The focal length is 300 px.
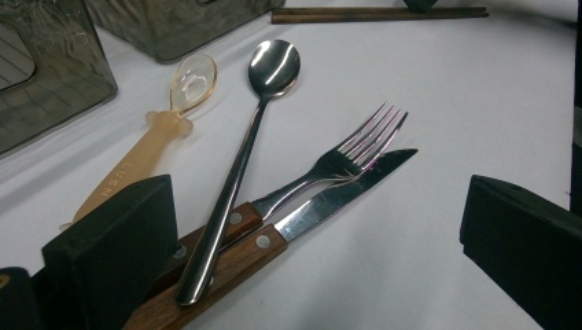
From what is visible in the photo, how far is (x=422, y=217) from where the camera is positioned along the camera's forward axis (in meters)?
0.158

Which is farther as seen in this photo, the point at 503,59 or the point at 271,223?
the point at 503,59

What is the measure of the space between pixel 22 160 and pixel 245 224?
120 mm

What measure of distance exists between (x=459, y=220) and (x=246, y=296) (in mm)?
118

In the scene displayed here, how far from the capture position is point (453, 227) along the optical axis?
0.156 m

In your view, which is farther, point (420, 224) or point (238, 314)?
point (420, 224)

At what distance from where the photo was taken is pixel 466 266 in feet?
0.471

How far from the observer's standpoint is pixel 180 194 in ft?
0.487

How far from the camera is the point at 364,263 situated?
0.453 feet

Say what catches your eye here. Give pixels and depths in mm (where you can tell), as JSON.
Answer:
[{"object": "metal spoon", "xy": [236, 171], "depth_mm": 152}, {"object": "wooden-handled fork", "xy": [330, 165], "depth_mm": 167}, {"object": "clear plastic spoon", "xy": [165, 124]}]

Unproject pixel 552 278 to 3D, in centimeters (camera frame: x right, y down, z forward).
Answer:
(5.5, 2.4, 6.2)

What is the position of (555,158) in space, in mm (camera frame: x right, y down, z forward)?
(179, -4, 200)

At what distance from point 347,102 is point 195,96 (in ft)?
0.341

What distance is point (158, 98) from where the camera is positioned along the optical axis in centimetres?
18.9

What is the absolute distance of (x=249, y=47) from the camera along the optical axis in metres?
0.238

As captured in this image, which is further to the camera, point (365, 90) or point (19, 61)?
point (365, 90)

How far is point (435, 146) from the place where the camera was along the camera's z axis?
19.4 cm

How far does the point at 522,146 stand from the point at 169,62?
254mm
